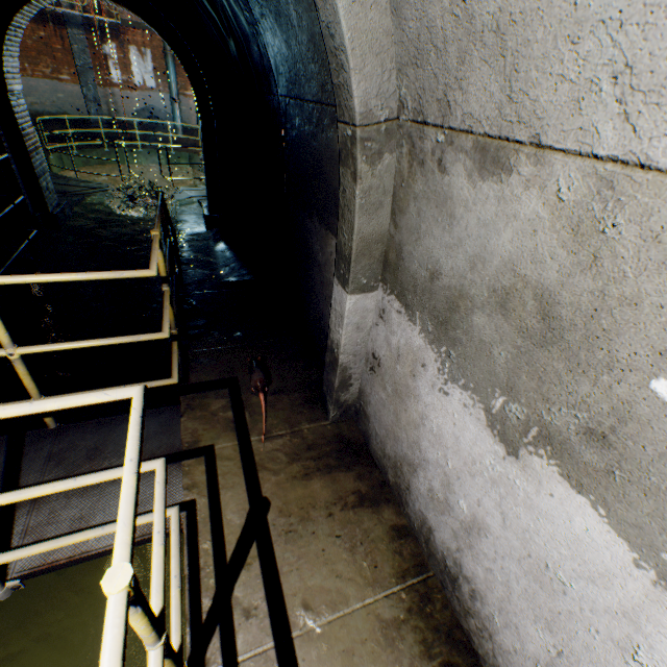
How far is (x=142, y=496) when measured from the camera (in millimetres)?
2219

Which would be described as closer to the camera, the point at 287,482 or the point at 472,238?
the point at 472,238

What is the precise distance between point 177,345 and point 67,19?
68.7 ft

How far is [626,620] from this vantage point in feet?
3.41

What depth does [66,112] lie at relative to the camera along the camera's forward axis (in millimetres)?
16172

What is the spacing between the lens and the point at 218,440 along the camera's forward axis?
2619 mm

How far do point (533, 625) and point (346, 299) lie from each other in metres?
1.82

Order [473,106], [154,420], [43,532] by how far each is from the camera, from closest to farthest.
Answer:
[473,106] < [43,532] < [154,420]

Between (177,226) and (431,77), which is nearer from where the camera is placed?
(431,77)

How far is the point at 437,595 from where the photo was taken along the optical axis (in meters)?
1.95

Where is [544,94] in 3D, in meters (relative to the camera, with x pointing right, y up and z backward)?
(0.60, 0.67, -0.94)

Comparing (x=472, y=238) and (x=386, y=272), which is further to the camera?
(x=386, y=272)

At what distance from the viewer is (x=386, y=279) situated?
6.93 ft

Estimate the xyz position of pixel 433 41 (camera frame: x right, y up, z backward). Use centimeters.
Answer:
(37, 109, -125)

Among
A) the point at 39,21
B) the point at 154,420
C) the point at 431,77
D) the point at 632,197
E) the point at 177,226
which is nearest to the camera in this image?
the point at 632,197

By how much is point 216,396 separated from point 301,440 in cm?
89

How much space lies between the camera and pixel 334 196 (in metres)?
2.68

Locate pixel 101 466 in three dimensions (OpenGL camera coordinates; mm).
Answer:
(-1636, -938, -2354)

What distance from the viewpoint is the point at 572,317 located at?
1.04 metres

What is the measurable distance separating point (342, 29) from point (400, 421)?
2.05 metres

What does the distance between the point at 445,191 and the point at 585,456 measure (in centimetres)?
114

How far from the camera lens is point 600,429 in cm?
102

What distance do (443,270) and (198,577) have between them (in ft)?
7.00
